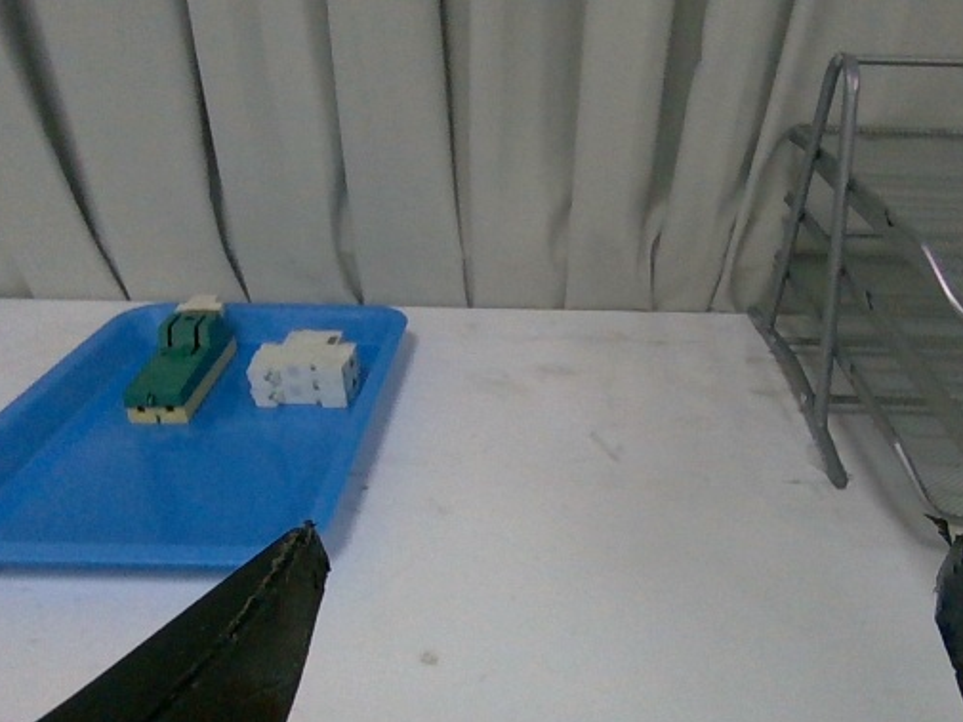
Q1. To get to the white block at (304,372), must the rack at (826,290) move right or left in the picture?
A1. Left

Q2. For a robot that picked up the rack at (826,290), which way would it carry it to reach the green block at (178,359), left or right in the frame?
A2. Left

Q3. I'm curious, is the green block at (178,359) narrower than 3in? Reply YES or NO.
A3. YES

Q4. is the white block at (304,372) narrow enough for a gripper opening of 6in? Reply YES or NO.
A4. YES

